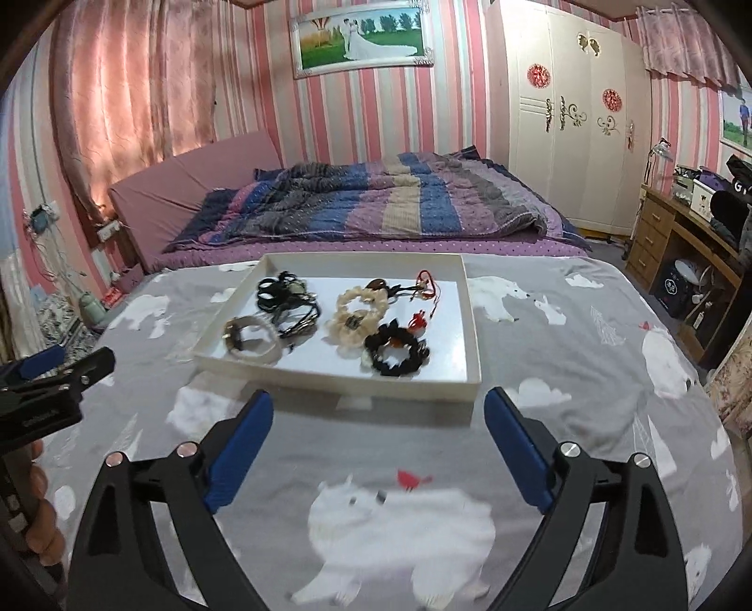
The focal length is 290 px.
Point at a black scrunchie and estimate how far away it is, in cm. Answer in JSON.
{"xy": [387, 332], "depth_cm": 32.4}
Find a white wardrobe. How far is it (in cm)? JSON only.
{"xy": [581, 111], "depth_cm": 152.1}
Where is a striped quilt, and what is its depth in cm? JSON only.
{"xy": [408, 196], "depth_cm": 143.9}
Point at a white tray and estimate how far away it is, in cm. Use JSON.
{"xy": [311, 355], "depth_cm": 33.3}
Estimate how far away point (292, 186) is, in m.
1.729
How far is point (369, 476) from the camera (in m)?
0.217
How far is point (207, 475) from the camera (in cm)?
6.2
